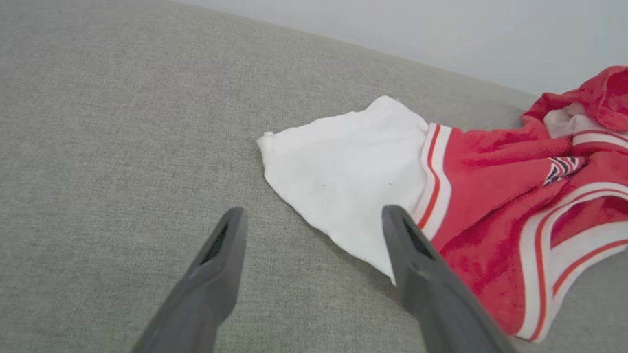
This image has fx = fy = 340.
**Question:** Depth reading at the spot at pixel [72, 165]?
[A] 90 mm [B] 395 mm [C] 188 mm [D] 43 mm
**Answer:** C

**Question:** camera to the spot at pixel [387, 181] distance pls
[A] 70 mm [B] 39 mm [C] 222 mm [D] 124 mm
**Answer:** C

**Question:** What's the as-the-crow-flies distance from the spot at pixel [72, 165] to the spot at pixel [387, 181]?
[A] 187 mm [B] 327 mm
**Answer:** A

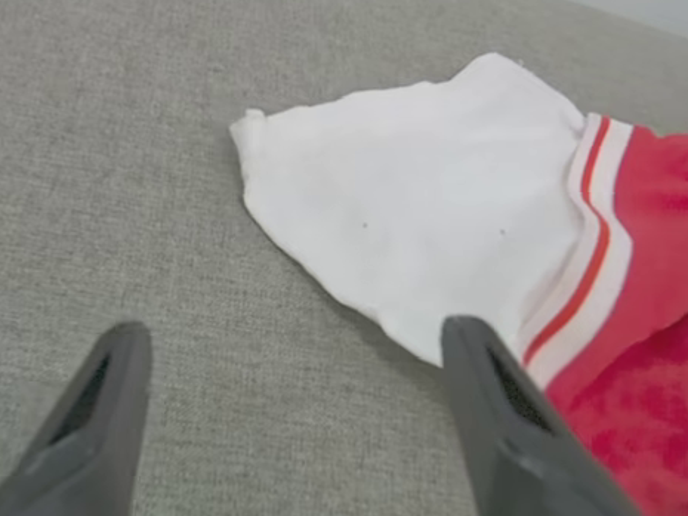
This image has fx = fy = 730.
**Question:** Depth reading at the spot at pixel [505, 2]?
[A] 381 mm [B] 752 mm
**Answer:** A

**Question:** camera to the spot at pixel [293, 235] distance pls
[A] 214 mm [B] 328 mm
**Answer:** A

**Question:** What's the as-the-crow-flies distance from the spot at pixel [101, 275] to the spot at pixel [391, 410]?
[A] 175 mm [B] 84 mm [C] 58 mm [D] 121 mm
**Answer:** B

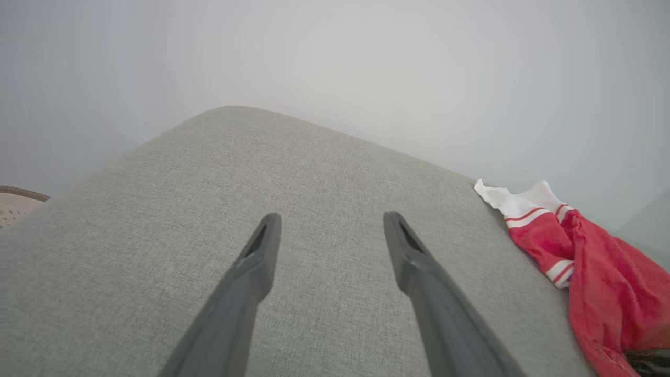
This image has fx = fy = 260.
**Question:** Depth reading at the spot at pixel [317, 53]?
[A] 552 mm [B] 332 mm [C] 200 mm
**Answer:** A

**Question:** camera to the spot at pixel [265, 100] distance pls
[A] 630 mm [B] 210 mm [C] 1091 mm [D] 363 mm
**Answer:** A

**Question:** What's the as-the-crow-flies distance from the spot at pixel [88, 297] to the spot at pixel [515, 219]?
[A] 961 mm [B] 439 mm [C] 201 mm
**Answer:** B

